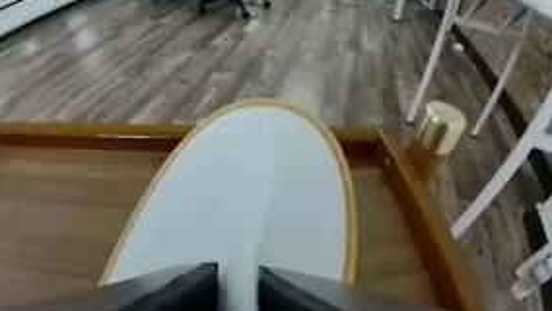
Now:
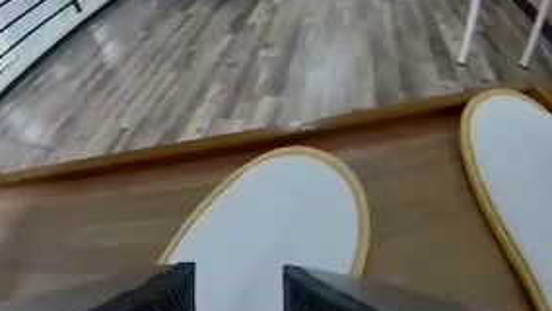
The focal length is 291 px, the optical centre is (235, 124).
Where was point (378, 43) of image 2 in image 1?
[331, 88]
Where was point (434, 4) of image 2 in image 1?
[398, 60]
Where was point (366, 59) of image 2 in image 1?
[315, 100]
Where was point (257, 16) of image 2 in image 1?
[223, 39]
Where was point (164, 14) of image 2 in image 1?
[136, 19]
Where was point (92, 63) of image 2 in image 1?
[53, 50]
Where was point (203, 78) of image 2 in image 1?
[150, 88]
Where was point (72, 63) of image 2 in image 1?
[37, 45]
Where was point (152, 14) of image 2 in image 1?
[125, 16]
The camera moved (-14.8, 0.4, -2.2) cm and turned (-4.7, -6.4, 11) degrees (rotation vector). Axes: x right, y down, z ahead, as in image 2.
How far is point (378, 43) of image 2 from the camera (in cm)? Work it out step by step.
Same point in image 1: (331, 88)
Lens distortion: too large to triangulate
Depth by eye ~ 144.6 cm
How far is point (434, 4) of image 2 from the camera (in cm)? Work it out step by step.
Same point in image 1: (398, 60)
Lens distortion: too large to triangulate
Depth by eye ~ 163.3 cm
